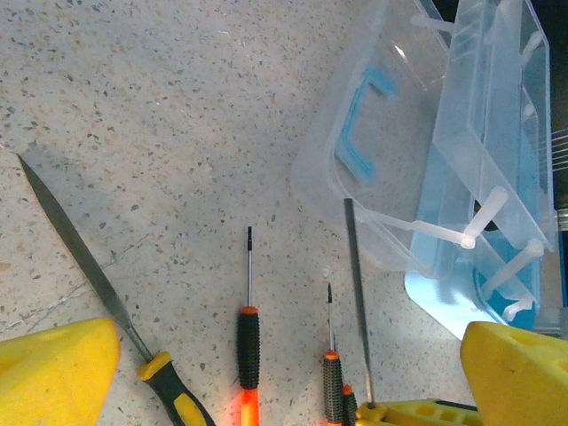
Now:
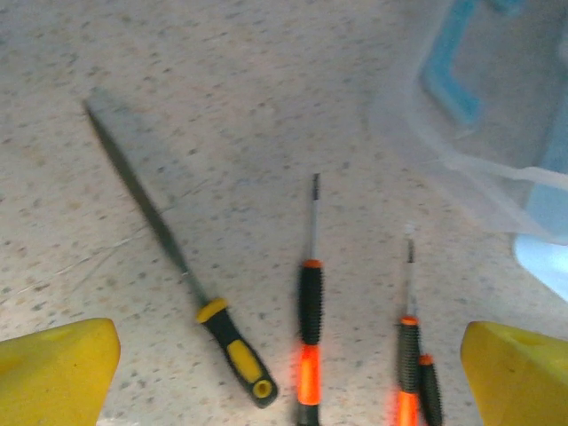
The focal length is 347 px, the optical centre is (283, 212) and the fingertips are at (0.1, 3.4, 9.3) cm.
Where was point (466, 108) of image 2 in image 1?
[364, 170]
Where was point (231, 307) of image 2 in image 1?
[173, 360]
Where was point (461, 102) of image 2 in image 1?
[360, 165]
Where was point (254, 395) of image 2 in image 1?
out of view
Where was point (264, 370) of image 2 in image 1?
[211, 422]
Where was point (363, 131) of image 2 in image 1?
[286, 188]
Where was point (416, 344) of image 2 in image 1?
[339, 376]
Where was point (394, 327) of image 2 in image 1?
[319, 363]
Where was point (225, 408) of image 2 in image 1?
out of view
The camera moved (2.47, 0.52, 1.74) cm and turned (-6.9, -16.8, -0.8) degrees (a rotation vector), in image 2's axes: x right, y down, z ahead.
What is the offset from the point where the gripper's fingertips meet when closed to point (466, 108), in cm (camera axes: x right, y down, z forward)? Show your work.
Match in image 1: (364, 170)
Lens distortion: small, but there's too little parallax to triangulate reliably
Depth ≈ 25.4 cm
Right of the camera = (x − centre x) × depth ÷ focal length = (466 − 283) × 25.4 ÷ 347 = 13.4 cm
Down from the camera = (y − centre y) × depth ÷ focal length = (108 − 212) × 25.4 ÷ 347 = -7.6 cm
From the fingertips = (right, down, depth) − fingertips = (13.4, -7.6, 25.4) − (0.1, 3.4, 9.3) = (13.3, -11.0, 16.1) cm
Between the fingers? no
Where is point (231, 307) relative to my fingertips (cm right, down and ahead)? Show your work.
Match in image 1: (173, 360)
Lens distortion: small
Without the rotation = (173, 360) rotated by (6.9, 16.8, 0.8) degrees = (279, 306)
Shift in x = 279 − 231 = 48 px
Pixels from centre = 279 − 283 = -4 px
Depth = (focal length × move right − pixels from centre × move ahead) ÷ shift = (347 × 2.47 − (-4) × 1.74) ÷ 48 = (857.09 − (-6.96)) ÷ 48 = 864.05 ÷ 48 = 18.0 cm
Right of the camera = (x − centre x) × depth ÷ focal length = (231 − 283) × 18.0 ÷ 347 = -2.7 cm
Down from the camera = (y − centre y) × depth ÷ focal length = (307 − 212) × 18.0 ÷ 347 = 4.9 cm
From the fingertips = (right, down, depth) − fingertips = (-2.7, 4.9, 18.0) − (0.1, 3.4, 9.3) = (-2.8, 1.5, 8.7) cm
Between the fingers? no
